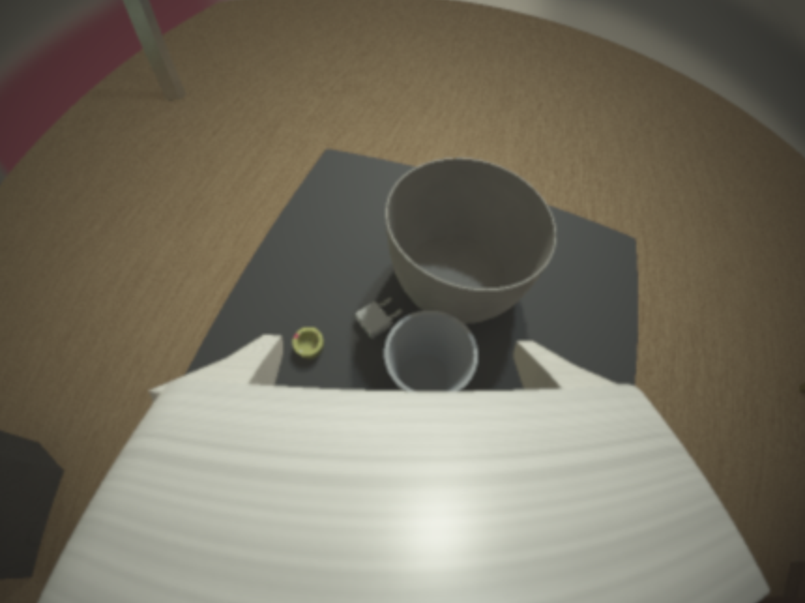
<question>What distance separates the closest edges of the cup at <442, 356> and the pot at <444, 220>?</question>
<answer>~1.0 cm</answer>
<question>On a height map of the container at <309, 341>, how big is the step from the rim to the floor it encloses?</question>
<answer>~1.3 cm</answer>
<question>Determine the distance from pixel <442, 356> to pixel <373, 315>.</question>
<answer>~8.8 cm</answer>
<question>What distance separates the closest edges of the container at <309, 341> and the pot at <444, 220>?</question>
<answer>~10.2 cm</answer>
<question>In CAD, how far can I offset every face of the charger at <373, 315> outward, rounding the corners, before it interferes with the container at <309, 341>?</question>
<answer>~4.4 cm</answer>
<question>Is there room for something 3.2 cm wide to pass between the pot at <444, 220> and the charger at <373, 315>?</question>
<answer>nope</answer>
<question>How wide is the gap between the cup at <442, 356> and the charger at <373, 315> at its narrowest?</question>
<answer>~3.9 cm</answer>
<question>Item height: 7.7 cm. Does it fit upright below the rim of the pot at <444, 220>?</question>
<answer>yep</answer>
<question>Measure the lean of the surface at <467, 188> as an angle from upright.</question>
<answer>~6 degrees</answer>
